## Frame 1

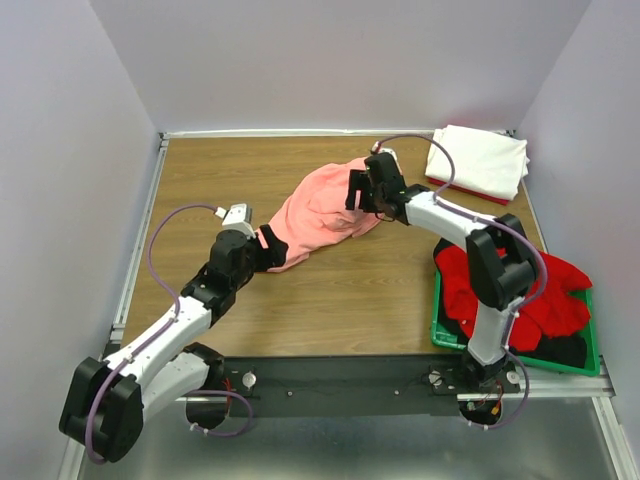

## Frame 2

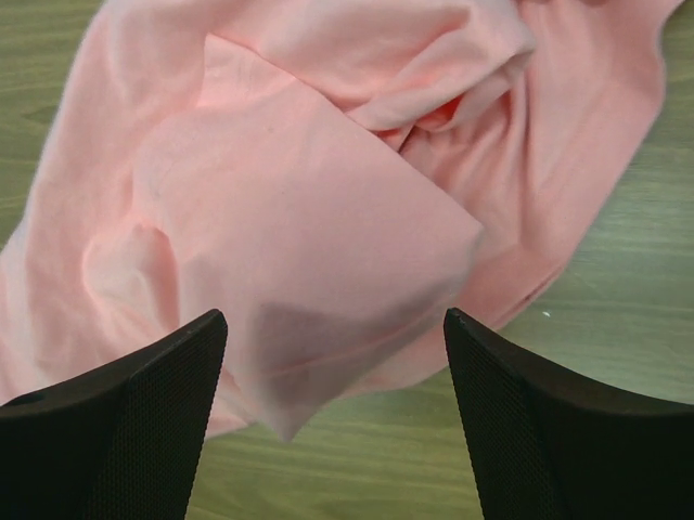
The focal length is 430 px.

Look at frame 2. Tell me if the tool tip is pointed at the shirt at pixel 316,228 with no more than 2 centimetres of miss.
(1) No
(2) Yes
(2)
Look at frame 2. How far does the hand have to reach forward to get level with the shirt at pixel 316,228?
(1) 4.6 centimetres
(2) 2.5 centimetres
(1)
